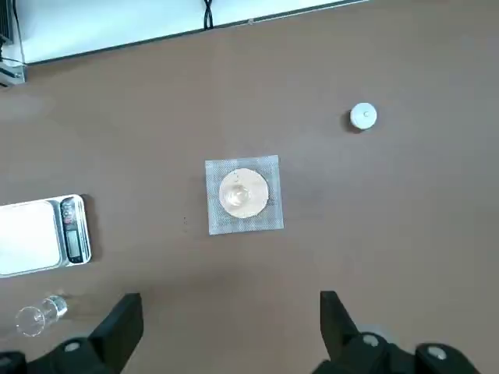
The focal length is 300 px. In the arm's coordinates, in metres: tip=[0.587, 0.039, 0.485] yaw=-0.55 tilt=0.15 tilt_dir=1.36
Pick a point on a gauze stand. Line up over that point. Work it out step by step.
Gauze stand: pixel (244, 194)
Spot straight below the gripper: (257, 226)
Offset right in the image ~ -0.022 m
Offset up in the image ~ 0.055 m
Image right, in the arm's axes = (cos(yaw), sin(yaw)) = (cos(-0.55), sin(-0.55)) = (0.853, -0.523)
Image up, in the arm's axes = (-sin(yaw), cos(yaw)) = (0.523, 0.853)
Move = offset right * image right + offset up * image up = -0.022 * (0.853, -0.523) + 0.055 * (0.523, 0.853) = (0.010, 0.058) m
New position = tip + move = (0.587, 0.039) + (0.010, 0.058) = (0.597, 0.097) m
Length of the move = sqrt(0.010**2 + 0.058**2) = 0.059 m
Lined up to begin with (within 0.02 m)? 0.059 >= 0.02, so no
